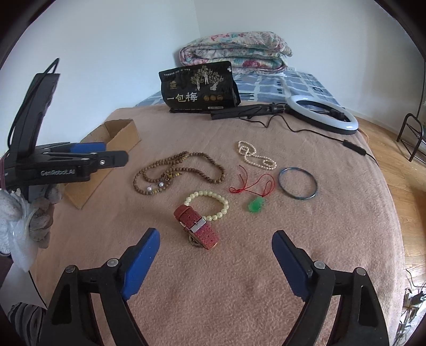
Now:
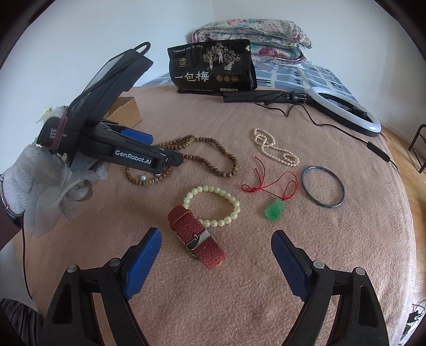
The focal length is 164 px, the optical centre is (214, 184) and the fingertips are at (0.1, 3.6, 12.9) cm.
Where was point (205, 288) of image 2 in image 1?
[206, 268]
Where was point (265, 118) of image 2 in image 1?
[247, 131]
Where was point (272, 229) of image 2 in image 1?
[255, 219]
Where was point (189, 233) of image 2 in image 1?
[191, 221]
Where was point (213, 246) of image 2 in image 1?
[209, 229]
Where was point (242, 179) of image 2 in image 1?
[229, 183]
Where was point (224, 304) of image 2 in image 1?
[222, 280]
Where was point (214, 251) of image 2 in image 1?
[210, 233]
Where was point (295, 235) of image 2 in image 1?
[274, 222]
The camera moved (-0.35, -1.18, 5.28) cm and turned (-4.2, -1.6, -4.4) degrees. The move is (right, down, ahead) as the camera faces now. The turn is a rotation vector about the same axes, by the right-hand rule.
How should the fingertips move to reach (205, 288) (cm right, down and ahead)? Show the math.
Same point in image 1: (206, 268)
Lens distortion: too large to triangulate
Estimated depth: about 13.1 cm
Right of the camera: about -0.8 cm
Down from the camera: about 9.6 cm
From the fingertips = (right, down, depth) - fingertips = (-0.8, 9.6, 13.1) - (0.1, 3.6, 12.9) = (-0.9, 6.0, 0.2) cm
Between the fingers? no
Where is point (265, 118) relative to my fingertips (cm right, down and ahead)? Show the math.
Same point in image 1: (247, 131)
Lens distortion: small
With the camera's turn undone = (247, 131) rotated by (4.2, 1.6, 4.4) degrees = (257, 120)
Shift in x = 257 - 265 = -8 px, too small to triangulate
Estimated depth: about 29.5 cm
Right of the camera: about 10.0 cm
Down from the camera: about -13.0 cm
From the fingertips = (right, down, depth) - fingertips = (10.0, -13.0, 29.5) - (0.1, 3.6, 12.9) = (9.9, -16.6, 16.6) cm
Between the fingers? no
